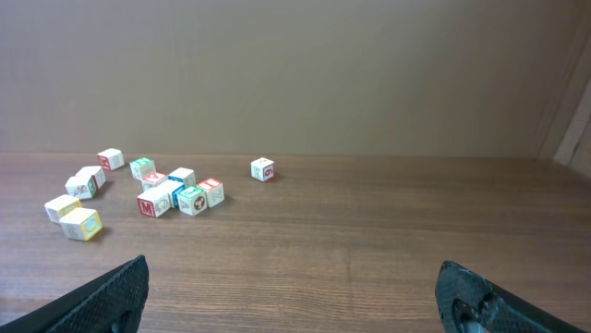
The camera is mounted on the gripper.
If I drag the pale wooden cube at [80, 223] straight away from the green-sided wooden cube at [191, 195], which way does it move in the image, left or right? Left
If the camera were pointing due north, would the green-sided wooden cube at [191, 195] be east or west of the pale wooden cube at [80, 223]? East
